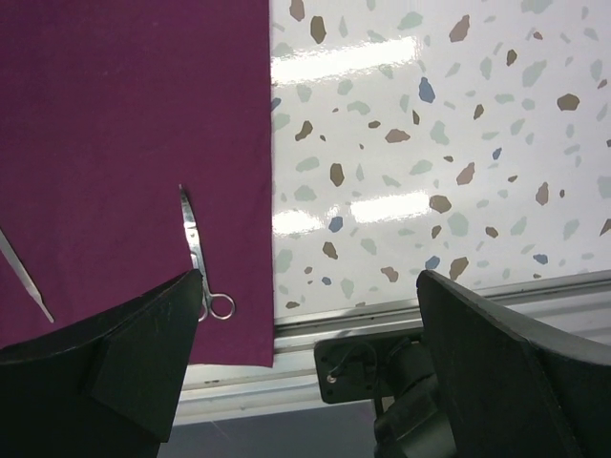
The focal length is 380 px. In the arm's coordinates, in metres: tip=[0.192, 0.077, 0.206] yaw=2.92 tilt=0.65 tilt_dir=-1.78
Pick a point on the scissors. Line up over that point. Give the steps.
Scissors: at (192, 233)
Spot straight below the gripper: (314, 206)
Offset right in the picture ≈ -0.113 m
Offset up in the picture ≈ -0.023 m
Picture right, in the arm's axes = (cos(yaw), sin(yaw)) = (cos(2.92), sin(2.92)) = (-0.976, 0.220)
Picture up, in the arm's axes = (-sin(yaw), cos(yaw)) = (-0.220, -0.976)
Move = offset right · picture right + offset up · picture up = -0.113 · (-0.976, 0.220) + (-0.023) · (-0.220, -0.976) = (0.115, -0.002) m
Goal = tip + move = (0.192, 0.077) + (0.115, -0.002) = (0.307, 0.075) m
Length of the move = √(0.115² + (-0.002)²) = 0.115 m
Lined up before the move (within 0.02 m)? 0.115 ≥ 0.02, so no
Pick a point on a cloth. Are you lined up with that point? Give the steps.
Cloth: at (132, 99)
Spot straight below the gripper: (314, 206)
Offset right in the picture ≈ -0.154 m
Offset up in the picture ≈ 0.093 m
Picture right, in the arm's axes = (cos(yaw), sin(yaw)) = (cos(2.92), sin(2.92)) = (-0.976, 0.220)
Picture up, in the arm's axes = (-sin(yaw), cos(yaw)) = (-0.220, -0.976)
Move = offset right · picture right + offset up · picture up = -0.154 · (-0.976, 0.220) + 0.093 · (-0.220, -0.976) = (0.130, -0.125) m
Goal = tip + move = (0.192, 0.077) + (0.130, -0.125) = (0.322, -0.048) m
Length of the move = √(0.130² + (-0.125)²) = 0.180 m
Lined up (within 0.02 m)? 0.180 ≥ 0.02, so no
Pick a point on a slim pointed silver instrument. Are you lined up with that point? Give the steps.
Slim pointed silver instrument: at (7, 250)
Spot straight below the gripper: (314, 206)
Offset right in the picture ≈ -0.290 m
Offset up in the picture ≈ -0.040 m
Picture right, in the arm's axes = (cos(yaw), sin(yaw)) = (cos(2.92), sin(2.92)) = (-0.976, 0.220)
Picture up, in the arm's axes = (-sin(yaw), cos(yaw)) = (-0.220, -0.976)
Move = offset right · picture right + offset up · picture up = -0.290 · (-0.976, 0.220) + (-0.040) · (-0.220, -0.976) = (0.292, -0.025) m
Goal = tip + move = (0.192, 0.077) + (0.292, -0.025) = (0.484, 0.052) m
Length of the move = √(0.292² + (-0.025)²) = 0.293 m
Lined up (within 0.02 m)? 0.293 ≥ 0.02, so no
